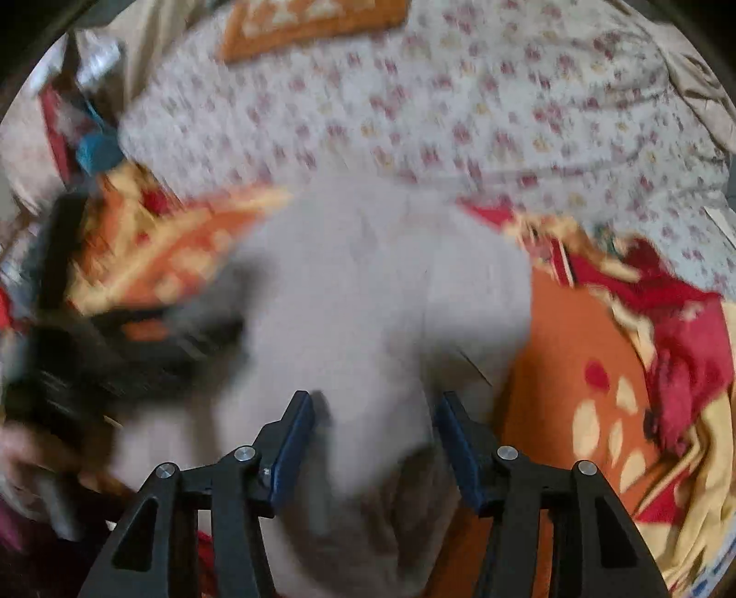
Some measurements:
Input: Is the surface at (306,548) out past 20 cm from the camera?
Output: No
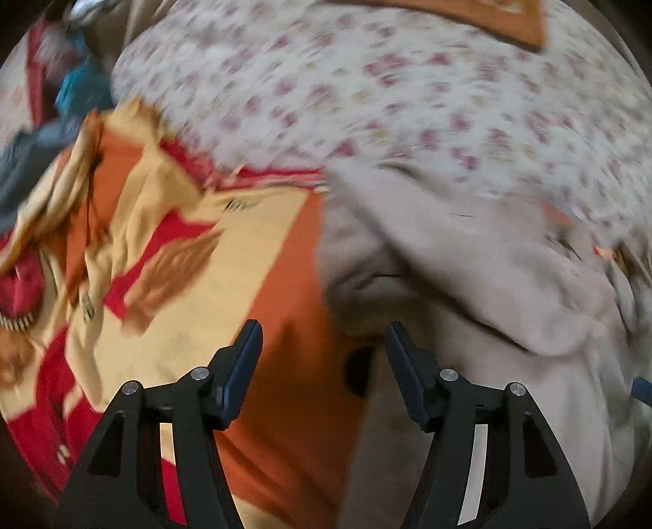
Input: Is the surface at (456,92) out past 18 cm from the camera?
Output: Yes
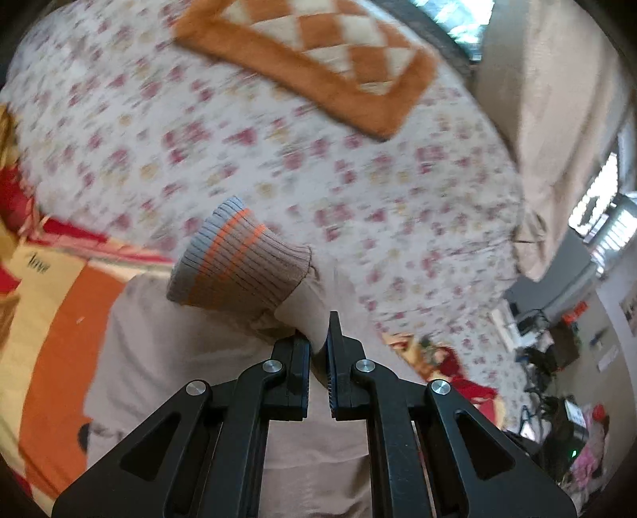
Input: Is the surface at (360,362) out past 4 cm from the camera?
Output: Yes
